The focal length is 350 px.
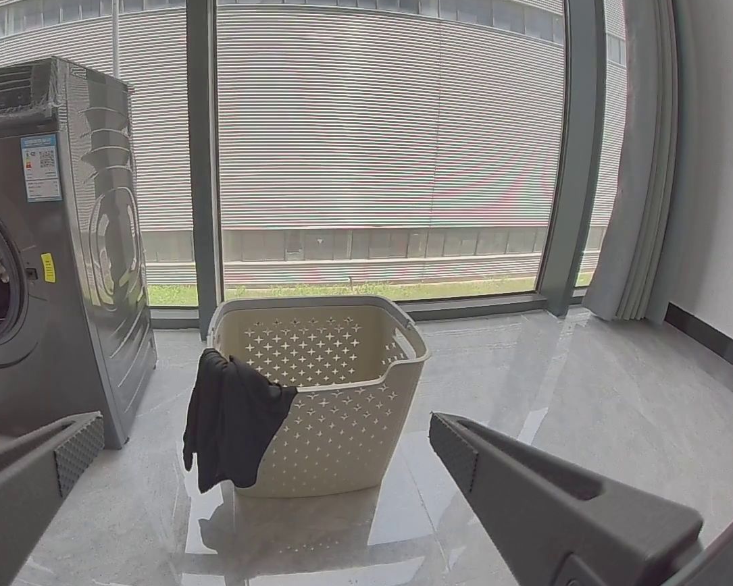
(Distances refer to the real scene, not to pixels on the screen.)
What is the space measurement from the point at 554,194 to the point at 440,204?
59.5cm

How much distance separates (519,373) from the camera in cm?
118.7

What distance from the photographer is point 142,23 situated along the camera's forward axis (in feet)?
2.414

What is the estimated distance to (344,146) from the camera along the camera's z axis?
3.650 feet

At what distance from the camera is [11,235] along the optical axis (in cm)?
39.2

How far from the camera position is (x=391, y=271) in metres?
1.392

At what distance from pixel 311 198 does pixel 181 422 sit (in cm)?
80.4

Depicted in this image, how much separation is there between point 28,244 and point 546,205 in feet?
5.850

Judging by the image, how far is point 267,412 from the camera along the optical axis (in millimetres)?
519

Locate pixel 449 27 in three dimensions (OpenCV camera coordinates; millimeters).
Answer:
(351, -900, 1053)

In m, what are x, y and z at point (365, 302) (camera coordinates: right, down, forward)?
(-0.001, 0.020, 0.798)

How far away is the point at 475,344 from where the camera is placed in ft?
4.383

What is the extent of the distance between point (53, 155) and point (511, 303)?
166.5 cm

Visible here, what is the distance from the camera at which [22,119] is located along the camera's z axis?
0.317m

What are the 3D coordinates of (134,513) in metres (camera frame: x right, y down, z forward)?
(-0.418, 0.465, 0.544)

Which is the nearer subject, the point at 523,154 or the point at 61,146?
the point at 61,146

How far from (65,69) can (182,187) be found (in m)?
0.670

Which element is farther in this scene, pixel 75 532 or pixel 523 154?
pixel 523 154

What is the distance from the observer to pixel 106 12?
67.8 centimetres

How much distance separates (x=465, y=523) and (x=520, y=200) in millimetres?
1213

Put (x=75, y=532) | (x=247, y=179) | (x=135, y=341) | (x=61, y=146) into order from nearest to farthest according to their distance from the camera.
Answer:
1. (x=61, y=146)
2. (x=75, y=532)
3. (x=135, y=341)
4. (x=247, y=179)

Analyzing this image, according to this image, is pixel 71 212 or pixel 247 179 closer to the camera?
pixel 71 212

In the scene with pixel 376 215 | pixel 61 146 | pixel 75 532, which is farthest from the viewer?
pixel 376 215
